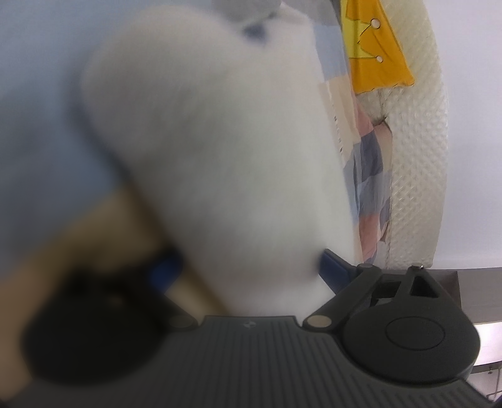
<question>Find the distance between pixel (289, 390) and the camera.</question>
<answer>around 36 mm</answer>
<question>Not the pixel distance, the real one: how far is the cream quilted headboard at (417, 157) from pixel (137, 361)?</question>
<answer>around 1315 mm</answer>
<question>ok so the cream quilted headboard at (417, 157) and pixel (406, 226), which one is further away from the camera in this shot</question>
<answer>pixel (406, 226)</answer>
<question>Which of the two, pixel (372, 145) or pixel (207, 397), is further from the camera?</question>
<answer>pixel (372, 145)</answer>
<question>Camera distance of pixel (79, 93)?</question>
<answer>around 88 mm</answer>
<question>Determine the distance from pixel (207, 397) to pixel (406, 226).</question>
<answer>around 1480 mm</answer>
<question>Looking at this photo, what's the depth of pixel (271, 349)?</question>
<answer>around 49 mm</answer>
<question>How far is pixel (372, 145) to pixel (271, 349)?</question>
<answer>around 910 mm</answer>
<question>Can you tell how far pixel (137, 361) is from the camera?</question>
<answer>around 40 mm</answer>
